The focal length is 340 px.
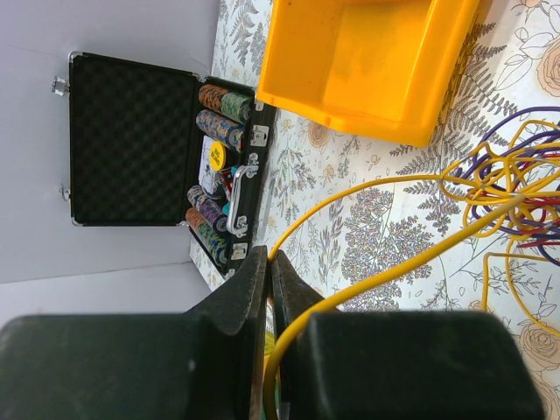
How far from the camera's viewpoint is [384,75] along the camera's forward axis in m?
0.314

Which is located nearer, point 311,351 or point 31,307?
point 311,351

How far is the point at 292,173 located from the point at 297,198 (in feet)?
0.110

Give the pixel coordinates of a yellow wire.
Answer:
(350, 193)

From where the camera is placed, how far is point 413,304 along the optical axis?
29.9 cm

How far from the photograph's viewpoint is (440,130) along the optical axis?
27.3cm

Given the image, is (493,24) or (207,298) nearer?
(207,298)

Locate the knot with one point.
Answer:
(515,188)

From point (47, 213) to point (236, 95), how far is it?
0.423 metres

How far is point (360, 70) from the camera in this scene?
1.110ft

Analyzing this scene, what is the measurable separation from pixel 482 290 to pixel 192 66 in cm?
60.7

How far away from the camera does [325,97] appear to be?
0.383 meters

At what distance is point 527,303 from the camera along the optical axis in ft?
0.738

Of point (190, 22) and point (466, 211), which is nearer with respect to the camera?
point (466, 211)

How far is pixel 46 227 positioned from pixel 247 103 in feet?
1.505

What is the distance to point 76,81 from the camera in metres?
0.535

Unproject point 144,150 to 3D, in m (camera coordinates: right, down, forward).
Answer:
(-0.235, -0.116, 0.627)

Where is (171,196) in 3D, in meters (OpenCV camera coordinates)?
(-0.204, -0.034, 0.686)

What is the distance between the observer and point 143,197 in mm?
662
